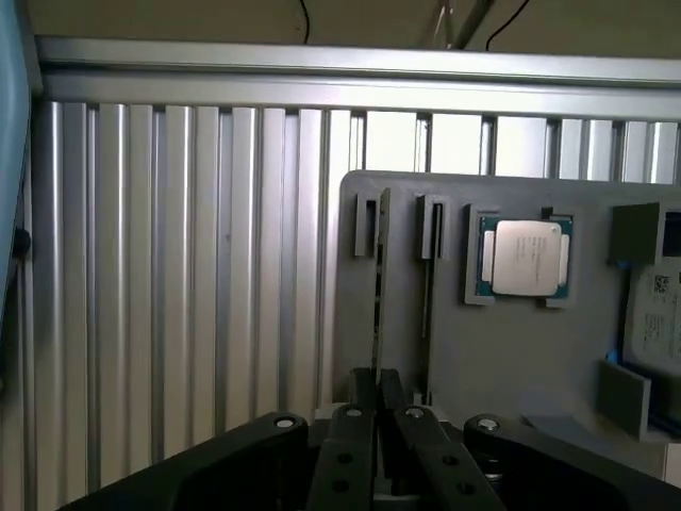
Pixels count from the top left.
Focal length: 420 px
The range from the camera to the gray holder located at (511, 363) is 25 centimeters.
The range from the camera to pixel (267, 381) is 26 centimeters.
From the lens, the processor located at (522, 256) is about 23 centimeters away.
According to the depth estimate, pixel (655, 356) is 22 centimeters from the camera.
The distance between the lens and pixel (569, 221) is 24 centimeters.
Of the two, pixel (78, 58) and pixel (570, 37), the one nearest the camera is pixel (78, 58).
